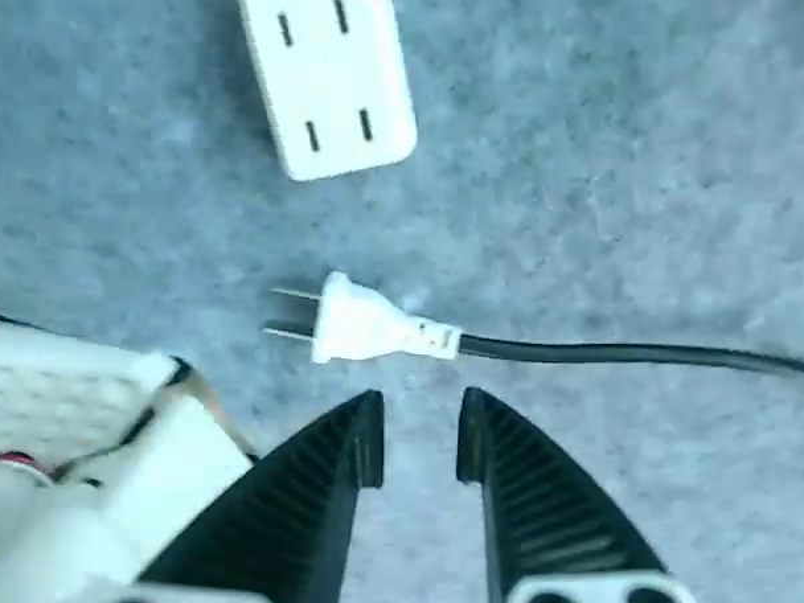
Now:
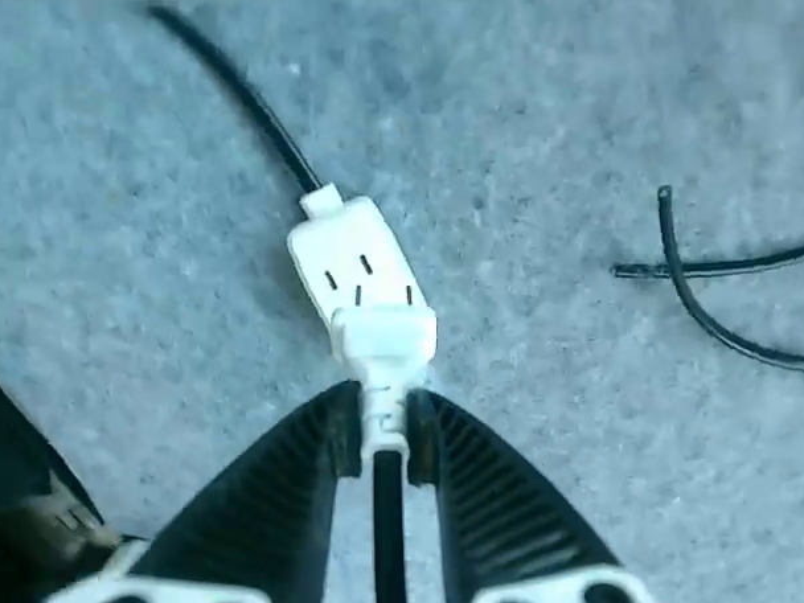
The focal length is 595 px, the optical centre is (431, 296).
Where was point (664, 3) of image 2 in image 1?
out of view
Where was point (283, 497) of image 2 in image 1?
on the gripper
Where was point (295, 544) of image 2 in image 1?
on the gripper
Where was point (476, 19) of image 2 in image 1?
out of view
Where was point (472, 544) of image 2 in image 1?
on the gripper
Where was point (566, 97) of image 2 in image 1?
out of view
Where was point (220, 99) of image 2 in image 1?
out of view
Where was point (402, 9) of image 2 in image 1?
out of view
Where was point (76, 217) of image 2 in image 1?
out of view
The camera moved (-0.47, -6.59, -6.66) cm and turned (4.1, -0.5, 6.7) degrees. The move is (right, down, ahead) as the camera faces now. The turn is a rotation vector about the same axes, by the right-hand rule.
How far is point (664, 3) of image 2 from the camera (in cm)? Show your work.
In image 1: out of view, so can't triangulate
Depth by eye: about 17.2 cm
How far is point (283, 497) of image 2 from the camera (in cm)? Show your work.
In image 1: it moves with the camera, so can't triangulate
Depth by eye: about 9.6 cm
